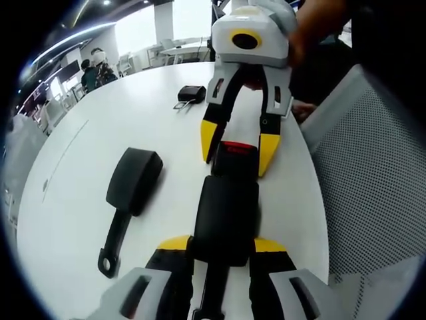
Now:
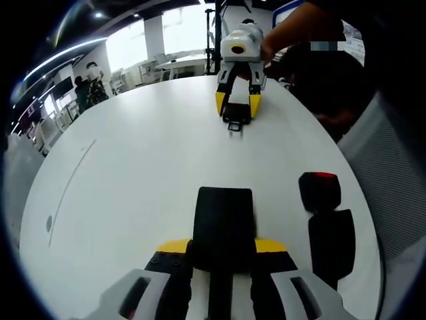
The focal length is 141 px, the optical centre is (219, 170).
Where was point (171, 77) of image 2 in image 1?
[175, 62]
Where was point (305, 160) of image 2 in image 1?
[241, 132]
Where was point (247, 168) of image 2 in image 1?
[177, 135]
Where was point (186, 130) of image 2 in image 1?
[149, 108]
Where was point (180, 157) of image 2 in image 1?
[135, 128]
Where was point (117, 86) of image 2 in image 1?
[124, 69]
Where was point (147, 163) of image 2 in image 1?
[114, 133]
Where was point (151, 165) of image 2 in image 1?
[116, 134]
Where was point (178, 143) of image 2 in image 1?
[139, 118]
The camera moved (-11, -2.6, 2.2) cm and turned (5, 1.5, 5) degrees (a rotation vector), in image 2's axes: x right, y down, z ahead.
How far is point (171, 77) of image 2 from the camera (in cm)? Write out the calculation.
Same point in image 1: (175, 62)
Lens distortion: too large to triangulate
Estimated depth ≈ 154.0 cm
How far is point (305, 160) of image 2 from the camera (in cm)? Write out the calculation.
Same point in image 1: (241, 132)
Lens distortion: too large to triangulate
Estimated depth ≈ 19.0 cm
